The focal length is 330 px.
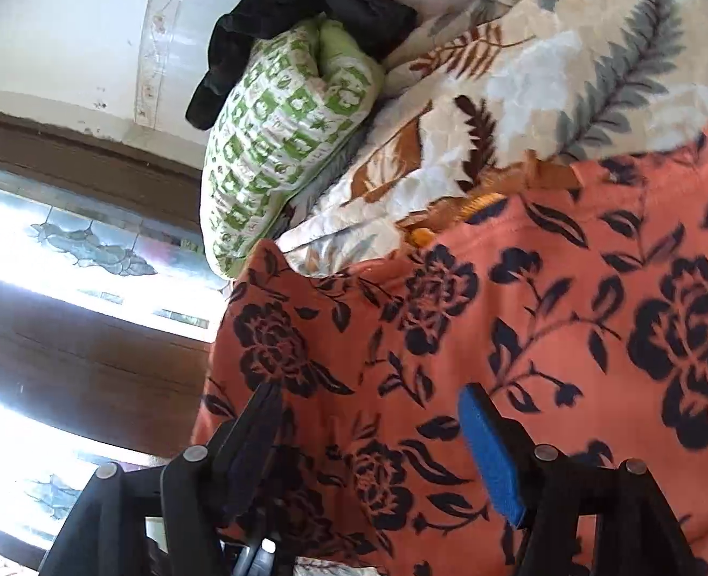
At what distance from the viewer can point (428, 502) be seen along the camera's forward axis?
0.499 feet

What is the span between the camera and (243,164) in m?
0.45

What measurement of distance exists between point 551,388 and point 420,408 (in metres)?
0.08

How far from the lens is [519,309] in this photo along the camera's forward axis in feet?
0.49

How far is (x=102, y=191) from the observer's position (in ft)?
2.87

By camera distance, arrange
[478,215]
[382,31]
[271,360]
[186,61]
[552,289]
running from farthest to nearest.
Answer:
1. [186,61]
2. [382,31]
3. [271,360]
4. [478,215]
5. [552,289]

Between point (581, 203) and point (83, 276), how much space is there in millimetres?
1211

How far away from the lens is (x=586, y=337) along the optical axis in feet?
0.38

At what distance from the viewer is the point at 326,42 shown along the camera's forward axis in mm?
396

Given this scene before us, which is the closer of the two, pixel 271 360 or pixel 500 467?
pixel 500 467

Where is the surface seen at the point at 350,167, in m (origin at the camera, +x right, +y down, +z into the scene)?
(-0.006, -0.163, 0.428)

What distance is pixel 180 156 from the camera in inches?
40.77

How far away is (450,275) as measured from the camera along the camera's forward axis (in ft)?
0.65

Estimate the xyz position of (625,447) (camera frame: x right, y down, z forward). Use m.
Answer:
(0.103, 0.060, 0.083)

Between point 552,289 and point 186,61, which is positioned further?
point 186,61

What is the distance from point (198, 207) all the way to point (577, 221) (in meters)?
1.18

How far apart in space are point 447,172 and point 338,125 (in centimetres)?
18.3

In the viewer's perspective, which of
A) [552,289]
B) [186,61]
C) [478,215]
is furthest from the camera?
[186,61]

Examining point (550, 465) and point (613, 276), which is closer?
point (550, 465)

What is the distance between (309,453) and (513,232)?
18.8 centimetres

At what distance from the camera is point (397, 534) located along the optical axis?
152 mm

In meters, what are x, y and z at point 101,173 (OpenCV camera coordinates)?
(-0.907, -0.413, 0.874)

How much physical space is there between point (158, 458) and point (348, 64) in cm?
113.7
